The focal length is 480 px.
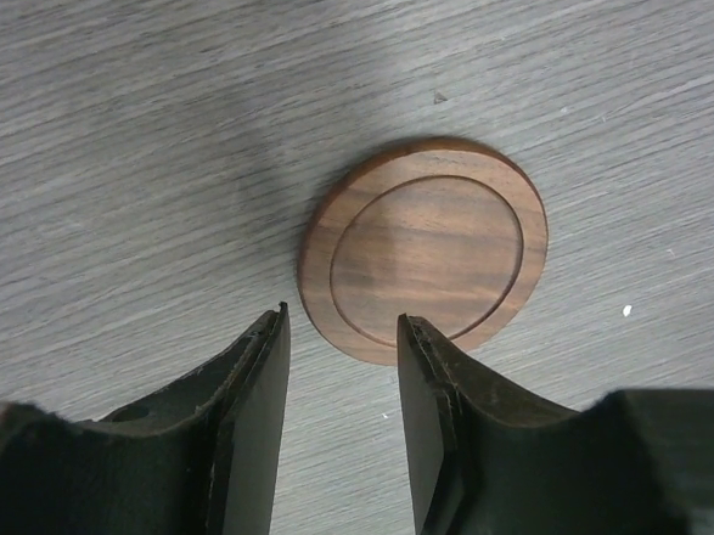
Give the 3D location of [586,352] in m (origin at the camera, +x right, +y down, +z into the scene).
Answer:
(0.104, 0.038, 0.214)

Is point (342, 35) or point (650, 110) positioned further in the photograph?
point (650, 110)

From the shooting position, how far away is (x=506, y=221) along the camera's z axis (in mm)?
166

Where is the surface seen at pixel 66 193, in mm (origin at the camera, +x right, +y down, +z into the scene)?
(-85, -22, 139)

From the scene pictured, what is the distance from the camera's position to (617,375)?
226 millimetres

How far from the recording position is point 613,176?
0.555ft

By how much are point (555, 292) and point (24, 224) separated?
0.19 m

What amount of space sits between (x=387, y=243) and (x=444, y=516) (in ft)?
0.31

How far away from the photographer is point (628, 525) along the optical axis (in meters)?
0.04

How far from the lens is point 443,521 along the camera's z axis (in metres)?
0.08

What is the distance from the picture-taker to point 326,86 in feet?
0.45

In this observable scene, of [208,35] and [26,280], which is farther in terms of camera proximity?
[26,280]

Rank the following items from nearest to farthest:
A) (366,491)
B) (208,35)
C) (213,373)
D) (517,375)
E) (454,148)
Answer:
(213,373) → (208,35) → (454,148) → (517,375) → (366,491)

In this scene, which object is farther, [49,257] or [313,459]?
[313,459]

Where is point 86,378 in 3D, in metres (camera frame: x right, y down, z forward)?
(-0.099, 0.041, 0.174)

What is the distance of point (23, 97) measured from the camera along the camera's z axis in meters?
0.12

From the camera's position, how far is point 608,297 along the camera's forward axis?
0.652 ft

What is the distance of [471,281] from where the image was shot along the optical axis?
0.587ft

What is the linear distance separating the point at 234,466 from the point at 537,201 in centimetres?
13.1

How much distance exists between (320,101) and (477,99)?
4.8 centimetres

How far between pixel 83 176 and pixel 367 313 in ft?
0.33

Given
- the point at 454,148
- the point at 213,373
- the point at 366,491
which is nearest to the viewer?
the point at 213,373

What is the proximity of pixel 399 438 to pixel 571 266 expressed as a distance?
108 mm
